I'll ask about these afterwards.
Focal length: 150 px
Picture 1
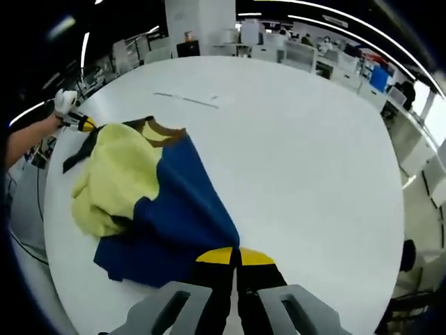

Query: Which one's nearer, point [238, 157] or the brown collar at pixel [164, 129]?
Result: point [238, 157]
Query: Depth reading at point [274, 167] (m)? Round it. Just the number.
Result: 0.19
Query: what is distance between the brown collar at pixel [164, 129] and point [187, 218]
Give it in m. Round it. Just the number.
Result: 0.19
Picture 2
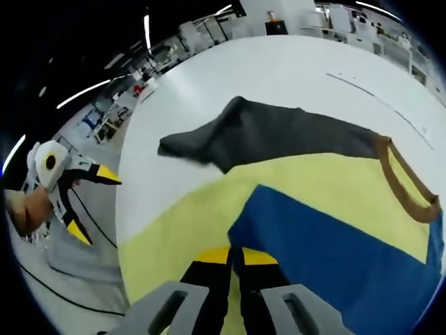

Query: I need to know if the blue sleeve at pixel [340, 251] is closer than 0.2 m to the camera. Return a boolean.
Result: true
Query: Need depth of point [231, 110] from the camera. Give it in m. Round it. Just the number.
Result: 0.21
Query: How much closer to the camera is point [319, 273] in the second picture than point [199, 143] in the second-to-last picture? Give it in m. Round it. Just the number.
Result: 0.13
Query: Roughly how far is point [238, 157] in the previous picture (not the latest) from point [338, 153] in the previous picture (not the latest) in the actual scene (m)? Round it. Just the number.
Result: 0.17
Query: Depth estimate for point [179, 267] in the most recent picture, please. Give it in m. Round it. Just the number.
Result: 0.14
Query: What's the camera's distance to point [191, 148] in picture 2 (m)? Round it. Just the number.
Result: 0.21
